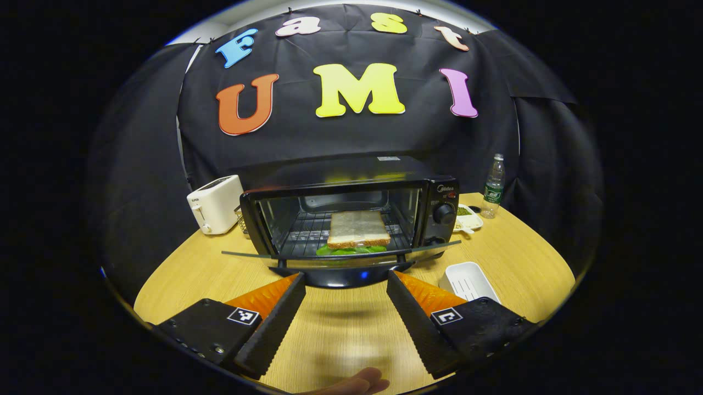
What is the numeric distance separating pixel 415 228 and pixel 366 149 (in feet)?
1.397

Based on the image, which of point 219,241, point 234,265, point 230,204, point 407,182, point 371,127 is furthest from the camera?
point 371,127

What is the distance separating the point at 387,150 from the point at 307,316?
23.22 inches

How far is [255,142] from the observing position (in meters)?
0.561

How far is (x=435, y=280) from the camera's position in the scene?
9.42 inches

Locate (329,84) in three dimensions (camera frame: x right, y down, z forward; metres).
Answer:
(-0.072, -0.481, 0.506)

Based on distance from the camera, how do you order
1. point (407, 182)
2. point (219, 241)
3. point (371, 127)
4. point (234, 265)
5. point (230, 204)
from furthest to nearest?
1. point (371, 127)
2. point (230, 204)
3. point (219, 241)
4. point (234, 265)
5. point (407, 182)

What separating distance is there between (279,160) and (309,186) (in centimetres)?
45.7

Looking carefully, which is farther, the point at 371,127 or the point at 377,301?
the point at 371,127

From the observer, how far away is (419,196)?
22.2 centimetres

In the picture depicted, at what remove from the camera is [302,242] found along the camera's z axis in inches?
12.41

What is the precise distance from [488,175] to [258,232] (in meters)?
0.543

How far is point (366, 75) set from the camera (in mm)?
496

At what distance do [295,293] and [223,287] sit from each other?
26.0 cm

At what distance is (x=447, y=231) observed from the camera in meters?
0.239

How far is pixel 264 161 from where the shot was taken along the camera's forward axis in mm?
589

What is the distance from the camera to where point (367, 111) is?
542 millimetres

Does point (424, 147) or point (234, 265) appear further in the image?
point (424, 147)

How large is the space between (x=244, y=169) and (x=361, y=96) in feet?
1.791

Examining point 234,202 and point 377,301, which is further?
point 234,202

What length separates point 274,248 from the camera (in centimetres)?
27.0

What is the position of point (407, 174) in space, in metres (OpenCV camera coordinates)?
(0.084, -0.042, 0.237)

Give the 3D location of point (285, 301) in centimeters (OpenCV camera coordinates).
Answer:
(-4.2, 7.5, 9.2)
